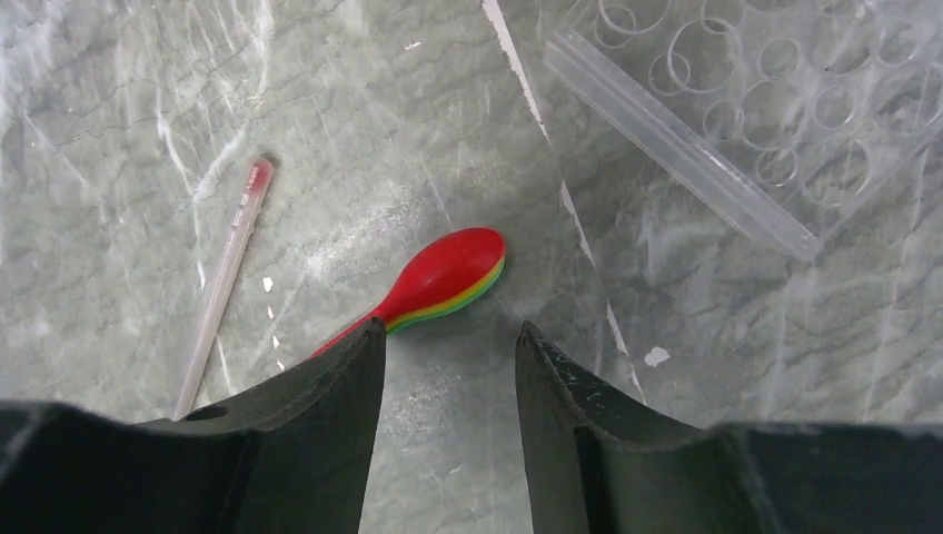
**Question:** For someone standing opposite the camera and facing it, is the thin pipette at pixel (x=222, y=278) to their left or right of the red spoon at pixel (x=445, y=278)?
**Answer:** right

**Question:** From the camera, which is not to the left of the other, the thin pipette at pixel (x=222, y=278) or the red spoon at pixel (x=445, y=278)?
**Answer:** the red spoon

